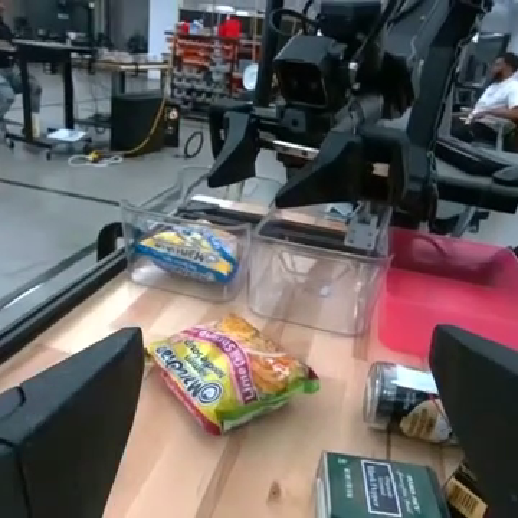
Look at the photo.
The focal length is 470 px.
The TCP, moving up or down in the tool frame to center on the packet at column 233, row 376, needs to go 17 cm down.
Measured sideways from the fingers, the position of the packet at column 233, row 376 is 2 cm left.
Along where the gripper points, the separation between its tips and the packet at column 233, row 376 is 24 cm.
